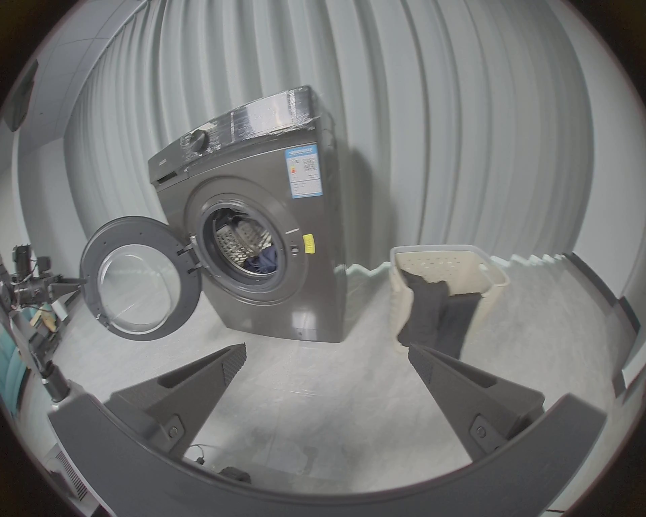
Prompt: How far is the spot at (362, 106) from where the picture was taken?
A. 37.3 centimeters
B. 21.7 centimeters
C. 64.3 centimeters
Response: C

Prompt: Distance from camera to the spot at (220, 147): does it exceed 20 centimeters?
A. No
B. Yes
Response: B

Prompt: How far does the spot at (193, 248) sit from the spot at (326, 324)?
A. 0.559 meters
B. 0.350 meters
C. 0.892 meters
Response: A

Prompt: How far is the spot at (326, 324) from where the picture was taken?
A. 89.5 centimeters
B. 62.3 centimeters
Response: B

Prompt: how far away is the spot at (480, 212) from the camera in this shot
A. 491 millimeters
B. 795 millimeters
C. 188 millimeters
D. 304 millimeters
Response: B

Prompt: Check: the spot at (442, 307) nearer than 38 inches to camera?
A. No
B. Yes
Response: B

